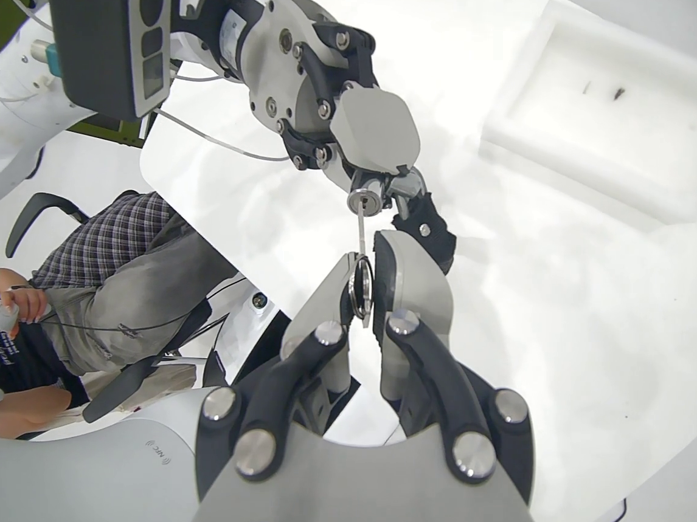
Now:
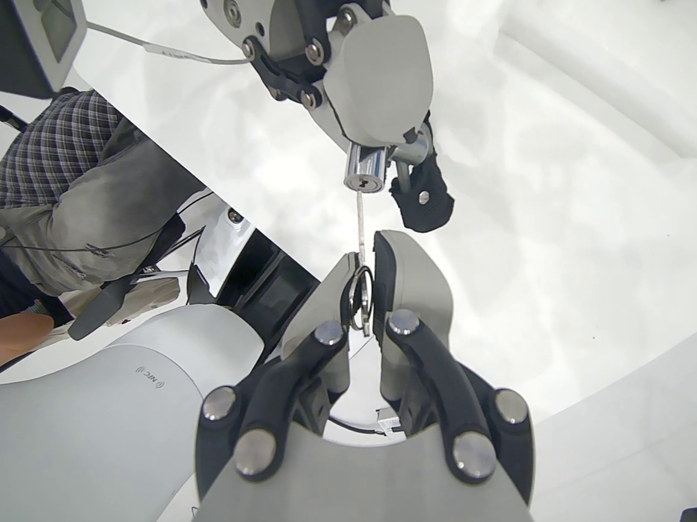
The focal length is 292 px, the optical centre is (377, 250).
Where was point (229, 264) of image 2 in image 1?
[248, 349]
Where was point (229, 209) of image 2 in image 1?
[254, 295]
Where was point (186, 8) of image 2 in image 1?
[237, 130]
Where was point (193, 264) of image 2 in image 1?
[213, 350]
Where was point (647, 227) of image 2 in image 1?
[650, 292]
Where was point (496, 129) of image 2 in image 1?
[489, 213]
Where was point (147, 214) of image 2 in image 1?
[180, 297]
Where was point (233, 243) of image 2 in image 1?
[254, 329]
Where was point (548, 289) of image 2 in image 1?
[564, 363]
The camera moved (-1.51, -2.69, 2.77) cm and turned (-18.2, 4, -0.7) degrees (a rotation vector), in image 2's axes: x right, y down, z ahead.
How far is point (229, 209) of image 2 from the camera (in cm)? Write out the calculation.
In image 1: (254, 295)
Lens distortion: small
Corrected for the turn = (254, 295) rotated by (18.2, -4, 0.7) degrees = (229, 200)
Shift in y = 200 - 209 = -9 px, too small to triangulate
Depth by eye ≈ 76.2 cm
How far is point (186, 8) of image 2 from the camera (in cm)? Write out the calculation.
In image 1: (237, 130)
Lens distortion: too large to triangulate
Depth by eye ≈ 36.6 cm
